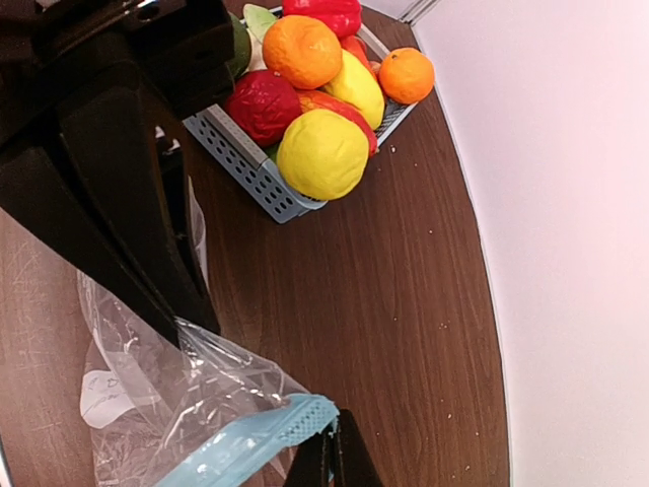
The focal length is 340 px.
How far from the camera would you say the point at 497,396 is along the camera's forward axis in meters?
0.509

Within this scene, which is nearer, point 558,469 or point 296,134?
point 296,134

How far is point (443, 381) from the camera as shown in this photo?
17.68 inches

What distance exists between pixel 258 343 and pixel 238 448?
0.277 m

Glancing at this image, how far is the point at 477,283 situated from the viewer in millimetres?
542

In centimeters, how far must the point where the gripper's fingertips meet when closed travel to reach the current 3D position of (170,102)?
11.5

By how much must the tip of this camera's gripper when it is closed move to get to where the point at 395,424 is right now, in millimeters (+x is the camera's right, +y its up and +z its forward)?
(83, -178, 297)

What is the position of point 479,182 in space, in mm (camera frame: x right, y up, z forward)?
(283, 111, 604)

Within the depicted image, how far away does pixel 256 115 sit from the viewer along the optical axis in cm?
28.1

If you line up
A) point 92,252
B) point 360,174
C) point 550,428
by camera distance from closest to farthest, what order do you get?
point 92,252, point 360,174, point 550,428

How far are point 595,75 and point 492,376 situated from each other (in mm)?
534

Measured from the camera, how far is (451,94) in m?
0.641

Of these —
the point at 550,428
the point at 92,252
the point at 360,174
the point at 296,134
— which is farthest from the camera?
the point at 550,428

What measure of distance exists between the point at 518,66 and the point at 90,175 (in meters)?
0.673

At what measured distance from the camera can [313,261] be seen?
39.0cm

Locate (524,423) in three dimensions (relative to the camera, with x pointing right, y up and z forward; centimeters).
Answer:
(36.1, -33.7, 50.4)

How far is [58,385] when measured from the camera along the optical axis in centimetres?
21.9

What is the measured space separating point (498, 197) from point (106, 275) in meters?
0.622

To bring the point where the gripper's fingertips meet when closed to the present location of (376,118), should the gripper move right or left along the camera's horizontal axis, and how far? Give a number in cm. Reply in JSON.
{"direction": "right", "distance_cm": 5.0}

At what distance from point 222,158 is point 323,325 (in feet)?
0.692

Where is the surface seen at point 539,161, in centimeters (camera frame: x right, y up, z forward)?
(35.7, 13.4, 49.9)

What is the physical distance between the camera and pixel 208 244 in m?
0.330

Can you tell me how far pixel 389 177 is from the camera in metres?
0.493

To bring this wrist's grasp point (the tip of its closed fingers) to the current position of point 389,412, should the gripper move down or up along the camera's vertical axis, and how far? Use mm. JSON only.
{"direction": "down", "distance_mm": 159}

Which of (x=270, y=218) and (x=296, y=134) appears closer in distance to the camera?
(x=296, y=134)

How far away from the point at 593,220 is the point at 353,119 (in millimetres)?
413

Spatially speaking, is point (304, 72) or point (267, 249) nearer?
point (304, 72)
